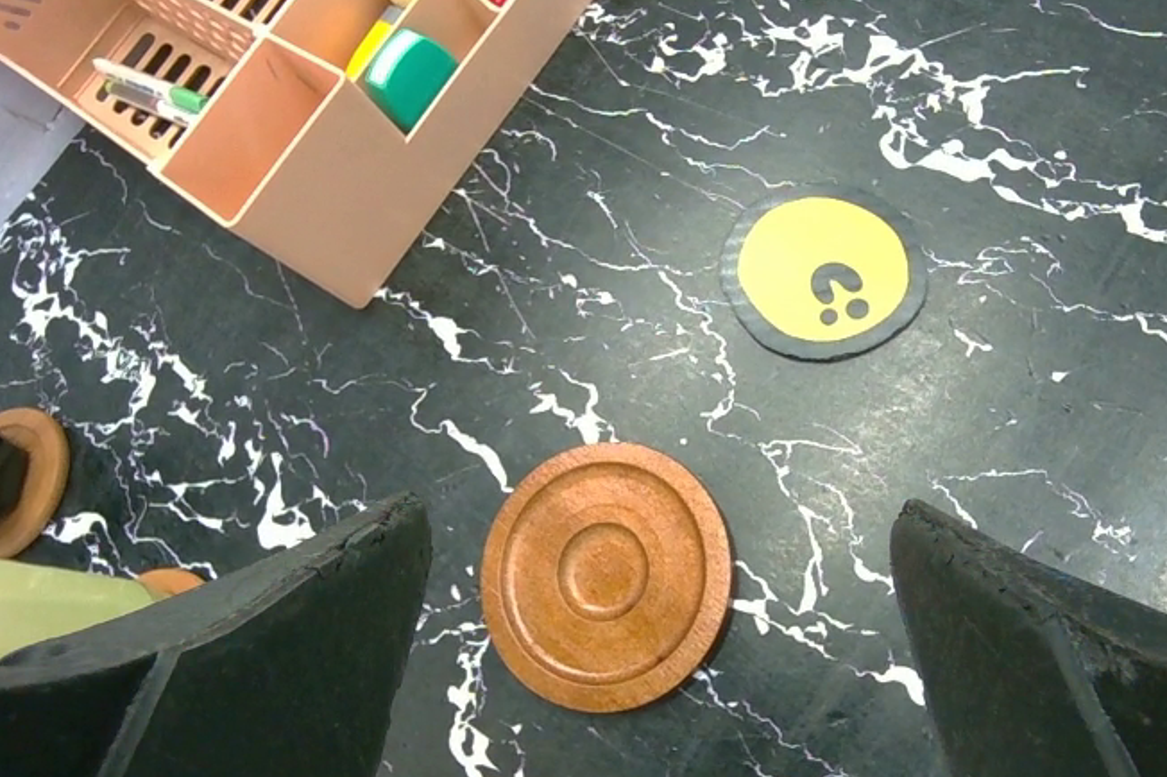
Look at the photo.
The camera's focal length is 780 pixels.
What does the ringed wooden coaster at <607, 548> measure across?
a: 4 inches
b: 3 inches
a
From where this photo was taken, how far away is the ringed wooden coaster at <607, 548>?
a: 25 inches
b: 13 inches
b
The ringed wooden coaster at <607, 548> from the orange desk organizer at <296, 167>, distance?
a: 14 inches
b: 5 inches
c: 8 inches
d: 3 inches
c
